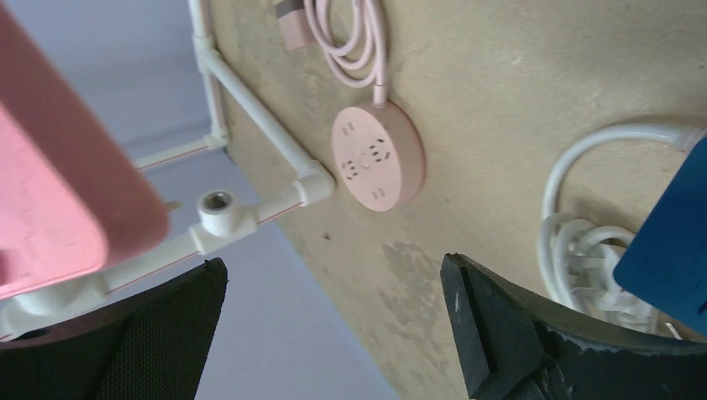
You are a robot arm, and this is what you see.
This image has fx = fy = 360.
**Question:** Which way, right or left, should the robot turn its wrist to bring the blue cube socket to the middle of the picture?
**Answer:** right

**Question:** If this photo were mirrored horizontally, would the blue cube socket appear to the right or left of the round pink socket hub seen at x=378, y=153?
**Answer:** left

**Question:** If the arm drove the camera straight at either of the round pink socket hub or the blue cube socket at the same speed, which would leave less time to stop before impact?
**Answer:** the blue cube socket

